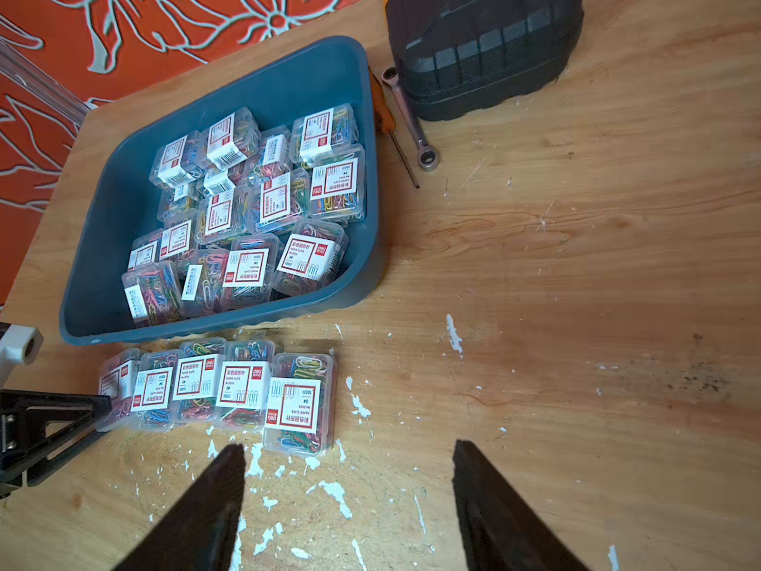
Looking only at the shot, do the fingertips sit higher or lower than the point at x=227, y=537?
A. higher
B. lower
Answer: A
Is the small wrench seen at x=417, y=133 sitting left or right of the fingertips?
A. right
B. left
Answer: A
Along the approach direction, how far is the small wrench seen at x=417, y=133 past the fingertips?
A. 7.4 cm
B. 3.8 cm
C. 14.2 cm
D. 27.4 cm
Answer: D
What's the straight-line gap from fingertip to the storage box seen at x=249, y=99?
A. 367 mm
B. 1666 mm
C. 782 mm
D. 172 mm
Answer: A
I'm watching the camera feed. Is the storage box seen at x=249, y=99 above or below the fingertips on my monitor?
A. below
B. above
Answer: B
